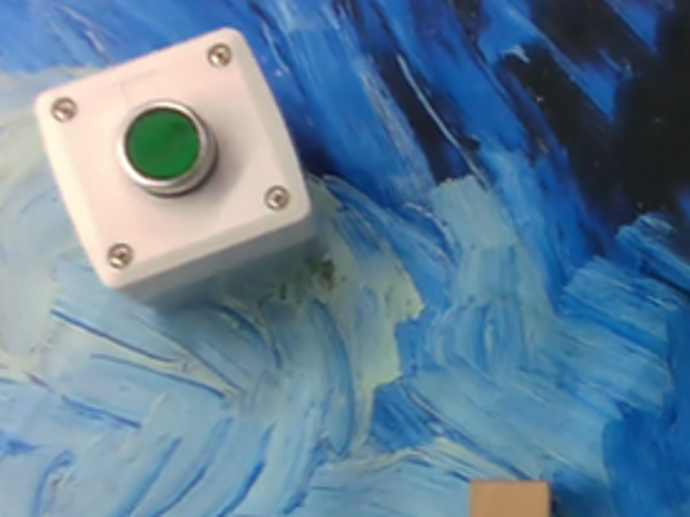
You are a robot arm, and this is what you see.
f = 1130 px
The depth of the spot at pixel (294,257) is 44.3 cm.
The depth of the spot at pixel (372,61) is 45.7 cm.
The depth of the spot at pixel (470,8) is 45.8 cm.
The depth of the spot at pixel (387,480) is 42.8 cm.
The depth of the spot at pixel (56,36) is 46.6 cm.
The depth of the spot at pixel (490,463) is 42.7 cm.
